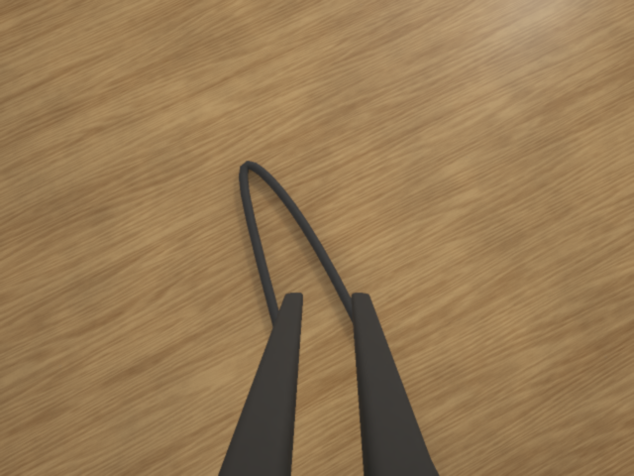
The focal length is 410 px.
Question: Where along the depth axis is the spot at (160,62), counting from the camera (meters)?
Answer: About 0.323 m from the camera.

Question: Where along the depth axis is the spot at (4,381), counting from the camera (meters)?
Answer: About 0.263 m from the camera.

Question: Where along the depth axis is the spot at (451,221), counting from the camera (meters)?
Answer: About 0.278 m from the camera.

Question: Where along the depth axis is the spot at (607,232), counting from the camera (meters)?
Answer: About 0.271 m from the camera.

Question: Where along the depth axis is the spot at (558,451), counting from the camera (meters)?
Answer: About 0.239 m from the camera.

